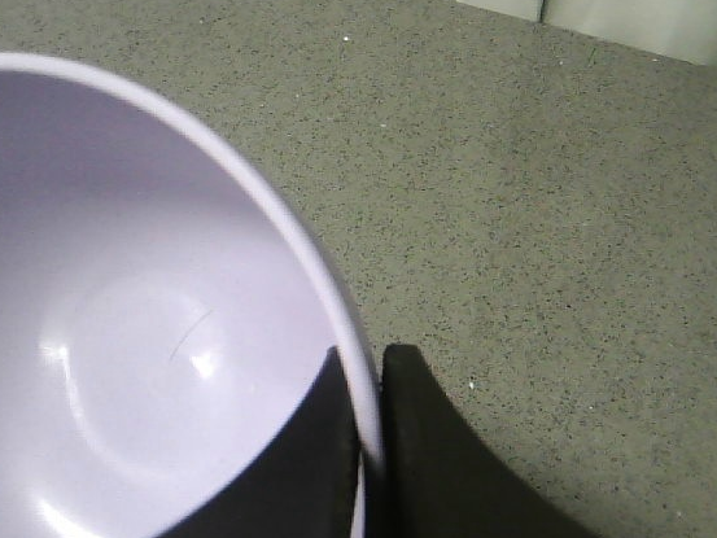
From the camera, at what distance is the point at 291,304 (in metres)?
0.14

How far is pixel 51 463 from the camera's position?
0.536 ft

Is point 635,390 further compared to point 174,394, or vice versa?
point 635,390

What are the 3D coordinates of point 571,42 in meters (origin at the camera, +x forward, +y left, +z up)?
(0.636, -0.217, 0.232)

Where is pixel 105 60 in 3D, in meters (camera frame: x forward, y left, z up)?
(0.659, 0.261, 0.217)

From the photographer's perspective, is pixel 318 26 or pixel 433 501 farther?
pixel 318 26

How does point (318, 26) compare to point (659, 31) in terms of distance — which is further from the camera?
point (318, 26)

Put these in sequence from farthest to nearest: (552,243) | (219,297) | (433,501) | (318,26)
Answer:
(318,26)
(552,243)
(219,297)
(433,501)

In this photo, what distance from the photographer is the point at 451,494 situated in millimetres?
71

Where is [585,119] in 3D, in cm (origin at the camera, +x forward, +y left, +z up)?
(58.3, -21.1, 13.9)

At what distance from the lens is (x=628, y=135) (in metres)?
0.57

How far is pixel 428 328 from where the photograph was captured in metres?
0.49

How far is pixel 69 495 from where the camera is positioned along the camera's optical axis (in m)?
0.16

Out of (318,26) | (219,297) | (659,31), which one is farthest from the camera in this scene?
(318,26)

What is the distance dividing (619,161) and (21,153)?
52.3cm

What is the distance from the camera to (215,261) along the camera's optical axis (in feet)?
0.50

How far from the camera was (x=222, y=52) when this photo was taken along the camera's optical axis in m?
0.66

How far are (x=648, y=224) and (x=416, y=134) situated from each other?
21.6 centimetres

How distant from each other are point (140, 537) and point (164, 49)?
60.6cm

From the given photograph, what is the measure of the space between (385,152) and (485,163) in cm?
9.1

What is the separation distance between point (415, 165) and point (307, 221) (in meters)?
0.11

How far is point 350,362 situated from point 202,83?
0.59m

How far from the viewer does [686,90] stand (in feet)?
1.95
